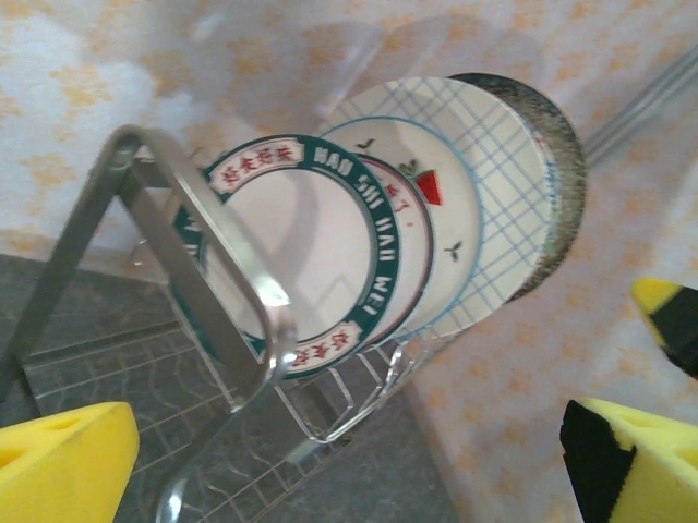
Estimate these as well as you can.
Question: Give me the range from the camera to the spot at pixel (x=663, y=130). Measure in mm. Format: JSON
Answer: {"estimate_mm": 743}

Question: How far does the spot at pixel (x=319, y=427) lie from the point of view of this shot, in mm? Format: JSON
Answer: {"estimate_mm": 690}

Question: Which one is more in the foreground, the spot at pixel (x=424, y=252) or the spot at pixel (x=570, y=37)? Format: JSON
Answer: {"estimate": "spot at pixel (x=424, y=252)"}

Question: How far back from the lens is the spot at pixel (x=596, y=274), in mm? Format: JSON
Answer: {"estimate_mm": 776}

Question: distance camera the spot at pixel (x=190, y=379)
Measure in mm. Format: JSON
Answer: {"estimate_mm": 600}

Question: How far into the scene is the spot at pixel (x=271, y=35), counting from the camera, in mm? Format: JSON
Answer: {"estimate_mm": 492}

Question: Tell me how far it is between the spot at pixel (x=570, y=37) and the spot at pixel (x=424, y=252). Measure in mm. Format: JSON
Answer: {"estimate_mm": 498}

